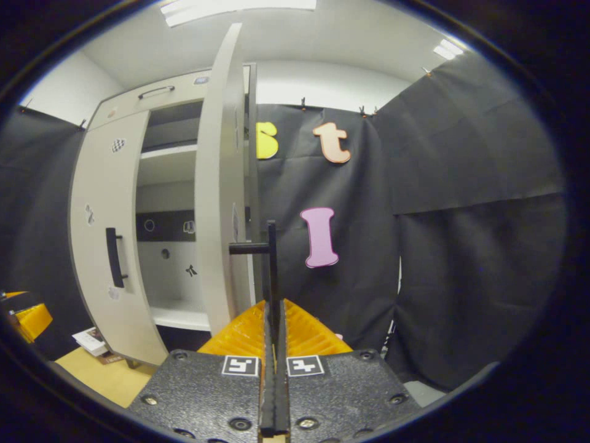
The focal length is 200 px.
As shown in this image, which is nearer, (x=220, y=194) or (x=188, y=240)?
(x=220, y=194)

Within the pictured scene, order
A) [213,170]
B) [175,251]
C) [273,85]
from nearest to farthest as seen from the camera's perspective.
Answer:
[213,170]
[175,251]
[273,85]

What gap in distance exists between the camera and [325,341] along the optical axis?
7.9 centimetres

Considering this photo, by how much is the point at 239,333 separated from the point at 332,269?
0.920m

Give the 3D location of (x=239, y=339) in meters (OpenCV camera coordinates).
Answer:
(-0.026, 0.068, 0.080)

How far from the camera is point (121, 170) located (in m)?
0.303

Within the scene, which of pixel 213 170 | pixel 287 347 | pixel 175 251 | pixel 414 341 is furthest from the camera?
pixel 414 341

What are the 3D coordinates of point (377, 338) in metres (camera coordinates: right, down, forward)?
(0.561, 0.840, 0.990)

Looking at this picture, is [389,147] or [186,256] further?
[389,147]

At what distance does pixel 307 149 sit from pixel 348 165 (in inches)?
9.24

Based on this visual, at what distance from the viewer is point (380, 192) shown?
38.78 inches

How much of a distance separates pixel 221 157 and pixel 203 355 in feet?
0.412

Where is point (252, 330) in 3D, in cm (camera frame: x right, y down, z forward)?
(-2.1, 6.7, 9.0)

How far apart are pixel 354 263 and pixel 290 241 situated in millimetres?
361

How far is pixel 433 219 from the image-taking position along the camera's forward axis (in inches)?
30.28

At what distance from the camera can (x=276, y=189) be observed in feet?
3.160

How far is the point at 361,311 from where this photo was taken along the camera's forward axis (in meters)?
0.976

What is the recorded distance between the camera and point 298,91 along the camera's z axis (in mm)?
1023

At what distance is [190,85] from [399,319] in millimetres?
1516

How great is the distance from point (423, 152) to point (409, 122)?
0.680 feet

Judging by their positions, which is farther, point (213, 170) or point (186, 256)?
point (186, 256)

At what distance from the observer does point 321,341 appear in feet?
0.257

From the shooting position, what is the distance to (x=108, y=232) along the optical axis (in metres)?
0.265
